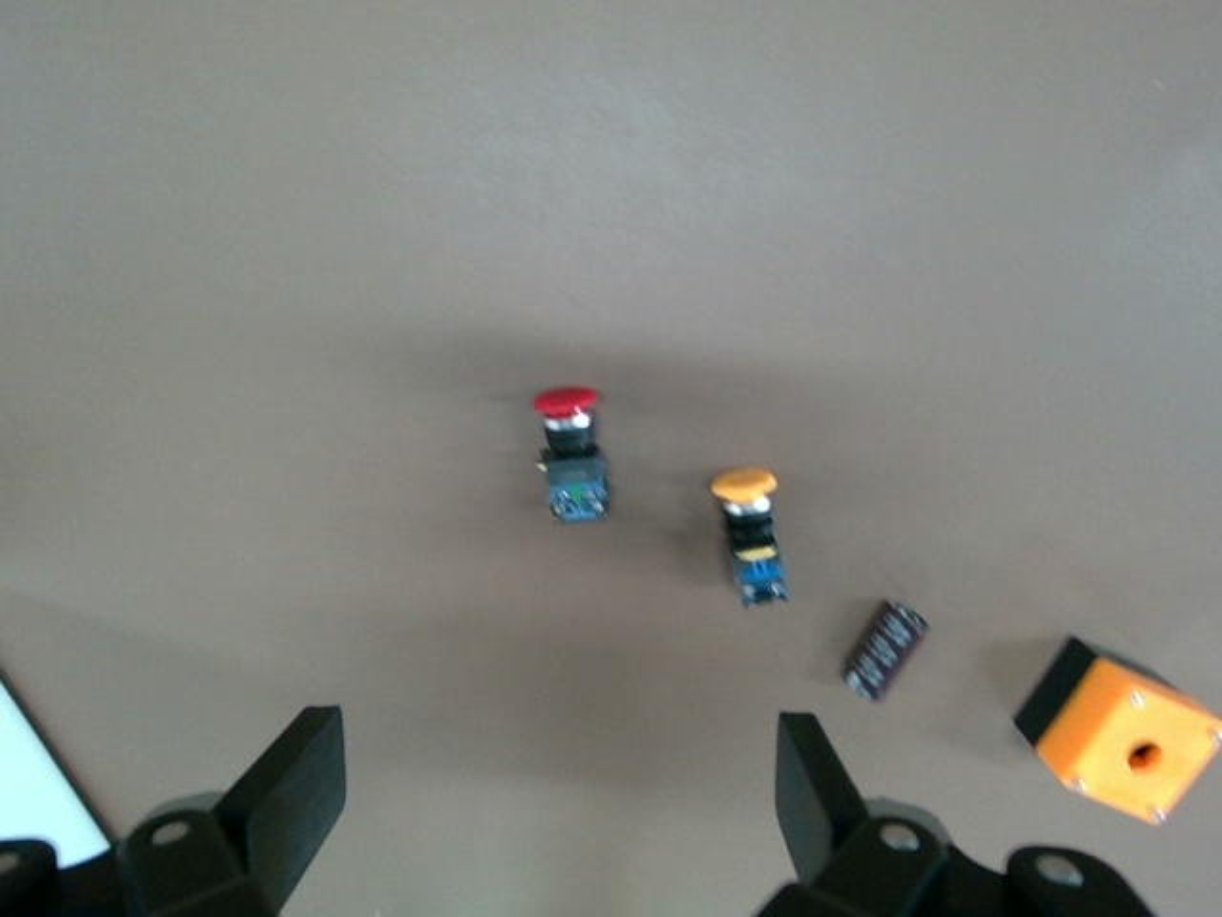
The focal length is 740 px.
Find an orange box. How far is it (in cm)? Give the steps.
Location: (1125, 734)
Endpoints: (1078, 792), (1154, 675)
Apparent span = √((1154 − 1078)² + (792 − 675)²) = 140 px
Physical span ≈ 8.8 cm
Distance from the camera = focal length × physical span / apparent span = 740 × 8.8 / 140 = 46.5 cm
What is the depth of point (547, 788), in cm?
53.5
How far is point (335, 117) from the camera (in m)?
0.411
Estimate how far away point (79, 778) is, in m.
0.535
